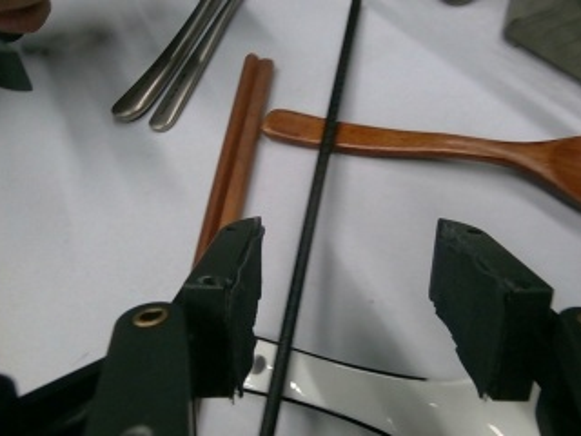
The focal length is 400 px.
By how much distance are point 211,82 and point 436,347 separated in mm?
174

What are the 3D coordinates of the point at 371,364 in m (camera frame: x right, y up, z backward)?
(0.026, -0.046, -0.124)

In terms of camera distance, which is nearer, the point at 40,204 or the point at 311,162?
the point at 311,162

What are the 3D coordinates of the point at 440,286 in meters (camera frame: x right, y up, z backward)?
(0.035, -0.016, -0.091)

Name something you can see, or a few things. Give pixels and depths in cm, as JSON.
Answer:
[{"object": "white spoon", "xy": [376, 393], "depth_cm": 10.7}]

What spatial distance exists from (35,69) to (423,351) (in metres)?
0.283

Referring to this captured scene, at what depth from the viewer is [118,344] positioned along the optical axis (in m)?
0.062

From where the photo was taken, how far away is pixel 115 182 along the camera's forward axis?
191 millimetres

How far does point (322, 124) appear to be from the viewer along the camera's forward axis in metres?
0.175

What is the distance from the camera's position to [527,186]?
145 mm

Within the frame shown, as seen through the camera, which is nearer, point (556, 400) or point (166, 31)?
point (556, 400)

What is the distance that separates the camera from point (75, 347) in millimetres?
150

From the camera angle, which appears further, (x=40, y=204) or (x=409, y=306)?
(x=40, y=204)

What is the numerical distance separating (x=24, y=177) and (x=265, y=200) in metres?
0.132

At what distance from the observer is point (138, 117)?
0.693ft

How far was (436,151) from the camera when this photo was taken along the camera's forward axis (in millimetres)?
152

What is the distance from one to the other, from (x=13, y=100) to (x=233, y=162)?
16.5 centimetres

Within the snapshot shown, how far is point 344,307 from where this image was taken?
0.136m
